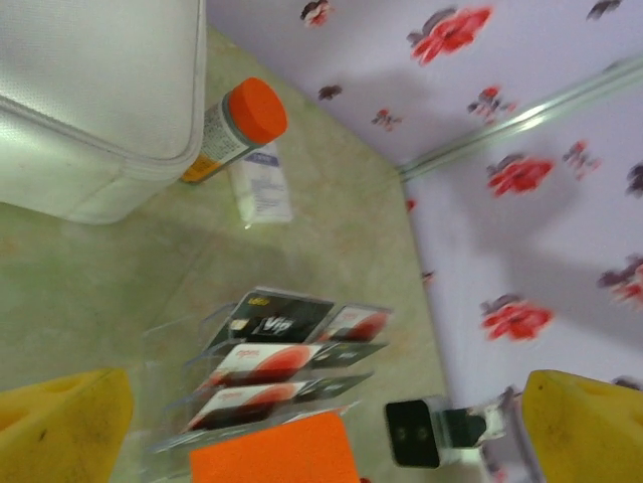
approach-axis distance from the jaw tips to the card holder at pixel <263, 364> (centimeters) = 13
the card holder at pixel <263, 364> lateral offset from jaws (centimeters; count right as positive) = -4
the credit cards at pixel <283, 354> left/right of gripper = left
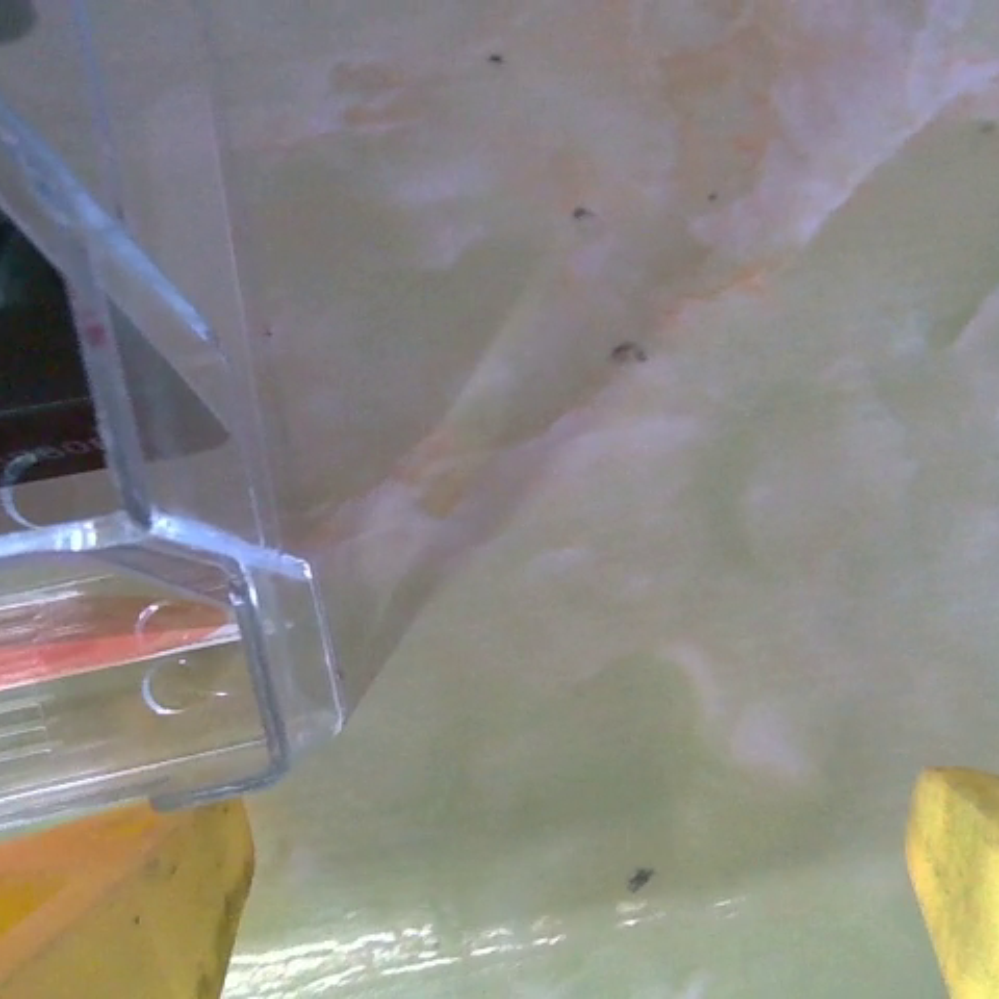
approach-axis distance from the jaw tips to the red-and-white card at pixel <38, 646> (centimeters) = 1
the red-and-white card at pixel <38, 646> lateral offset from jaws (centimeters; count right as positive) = -6
